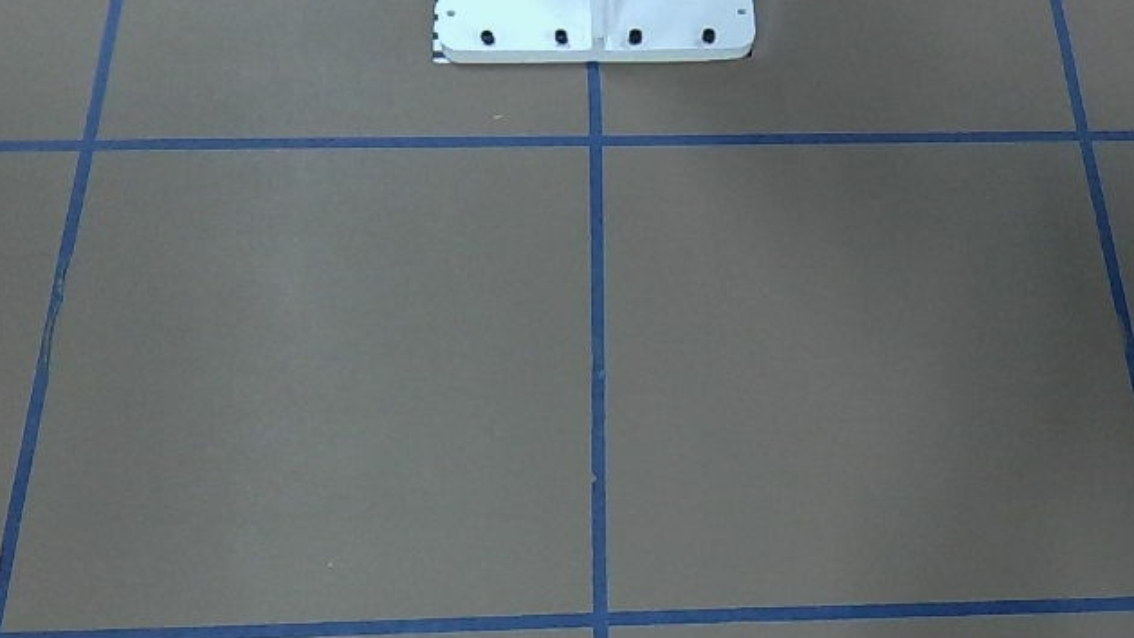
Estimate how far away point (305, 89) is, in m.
1.010
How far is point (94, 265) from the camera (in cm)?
92.5
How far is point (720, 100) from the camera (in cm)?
101.8
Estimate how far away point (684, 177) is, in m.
0.988
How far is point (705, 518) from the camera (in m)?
0.869
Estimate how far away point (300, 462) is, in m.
0.872
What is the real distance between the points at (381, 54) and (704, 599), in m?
0.531
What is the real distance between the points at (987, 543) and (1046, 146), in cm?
35.9
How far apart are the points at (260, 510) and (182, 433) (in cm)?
8.6
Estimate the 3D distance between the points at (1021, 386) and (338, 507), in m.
0.500
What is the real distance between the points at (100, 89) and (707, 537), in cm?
61.3
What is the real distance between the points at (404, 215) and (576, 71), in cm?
19.1
